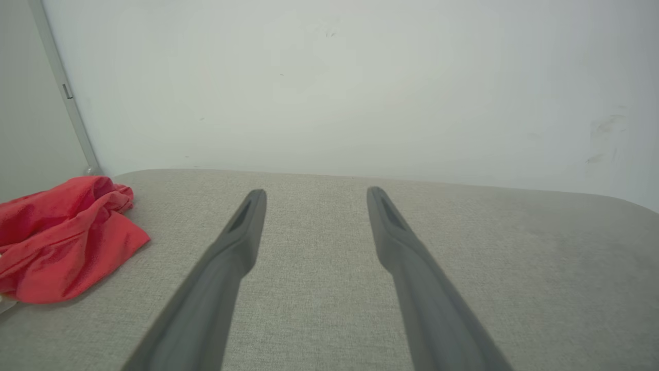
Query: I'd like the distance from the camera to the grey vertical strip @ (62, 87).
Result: 59.3 centimetres
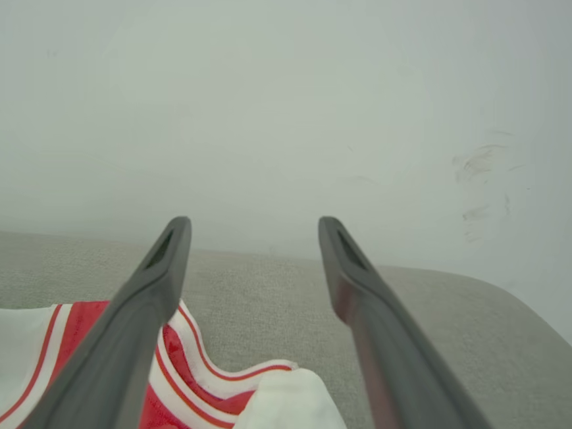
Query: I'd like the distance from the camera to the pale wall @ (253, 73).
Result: 50.9 centimetres
